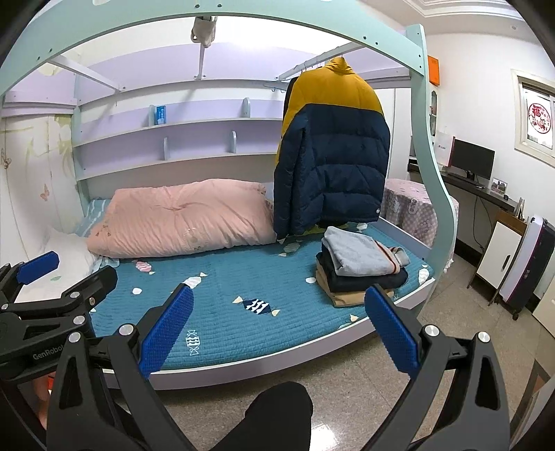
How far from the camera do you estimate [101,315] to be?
0.555 m

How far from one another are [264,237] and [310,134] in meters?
0.508

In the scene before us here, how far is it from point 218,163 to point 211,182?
1.018 ft

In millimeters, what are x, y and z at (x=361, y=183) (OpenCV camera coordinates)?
(393, -205, 927)

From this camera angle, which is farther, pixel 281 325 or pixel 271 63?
pixel 271 63

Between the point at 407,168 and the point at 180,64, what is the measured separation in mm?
2256

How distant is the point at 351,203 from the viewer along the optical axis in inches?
37.81

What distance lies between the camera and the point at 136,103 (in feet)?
3.425

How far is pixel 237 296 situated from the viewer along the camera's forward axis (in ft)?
2.461

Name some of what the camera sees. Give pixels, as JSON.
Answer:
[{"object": "dark knee", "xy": [278, 413]}]

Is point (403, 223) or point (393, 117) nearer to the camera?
point (403, 223)

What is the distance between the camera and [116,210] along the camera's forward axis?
2.964 feet

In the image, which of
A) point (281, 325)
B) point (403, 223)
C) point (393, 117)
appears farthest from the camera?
point (393, 117)

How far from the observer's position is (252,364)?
0.553 meters

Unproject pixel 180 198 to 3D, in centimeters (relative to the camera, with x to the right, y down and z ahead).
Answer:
(-50.7, -15.2, 104.6)

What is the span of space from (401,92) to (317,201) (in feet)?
5.662

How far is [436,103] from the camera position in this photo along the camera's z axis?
164.5 centimetres

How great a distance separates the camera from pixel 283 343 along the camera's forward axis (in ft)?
1.914
